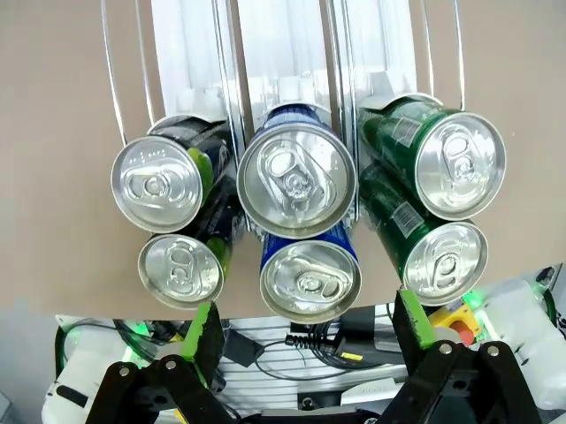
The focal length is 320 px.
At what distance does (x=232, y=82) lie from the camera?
9.55 inches

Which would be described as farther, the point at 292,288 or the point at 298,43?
the point at 298,43

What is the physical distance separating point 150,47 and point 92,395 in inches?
20.83

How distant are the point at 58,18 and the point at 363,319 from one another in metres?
0.602

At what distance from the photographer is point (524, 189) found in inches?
11.11

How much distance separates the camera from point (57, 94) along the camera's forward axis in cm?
24.7

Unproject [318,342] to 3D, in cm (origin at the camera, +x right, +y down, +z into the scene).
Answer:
(6.2, 21.4, 51.5)

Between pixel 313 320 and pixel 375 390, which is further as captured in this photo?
pixel 375 390

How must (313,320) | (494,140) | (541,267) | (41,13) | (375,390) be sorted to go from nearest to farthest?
(494,140)
(313,320)
(41,13)
(541,267)
(375,390)

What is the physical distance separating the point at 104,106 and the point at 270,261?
8.96 inches

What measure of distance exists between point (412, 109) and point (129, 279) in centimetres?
32.8

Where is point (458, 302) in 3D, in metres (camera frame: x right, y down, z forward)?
(0.296, 0.145, 0.471)

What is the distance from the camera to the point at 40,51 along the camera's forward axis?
22.7cm

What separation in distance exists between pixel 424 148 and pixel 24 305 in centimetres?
54.5

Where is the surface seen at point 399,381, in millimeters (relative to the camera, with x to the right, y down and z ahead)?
(250, 354, 595)

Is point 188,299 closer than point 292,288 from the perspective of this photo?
No

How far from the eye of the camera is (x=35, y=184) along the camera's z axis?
287 mm

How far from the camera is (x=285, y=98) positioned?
247mm

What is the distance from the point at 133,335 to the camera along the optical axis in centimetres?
54.3

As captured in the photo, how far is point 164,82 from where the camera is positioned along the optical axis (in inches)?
9.47

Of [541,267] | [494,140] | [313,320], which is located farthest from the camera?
[541,267]

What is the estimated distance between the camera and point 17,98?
24.5 centimetres

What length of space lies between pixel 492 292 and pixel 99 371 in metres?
0.740
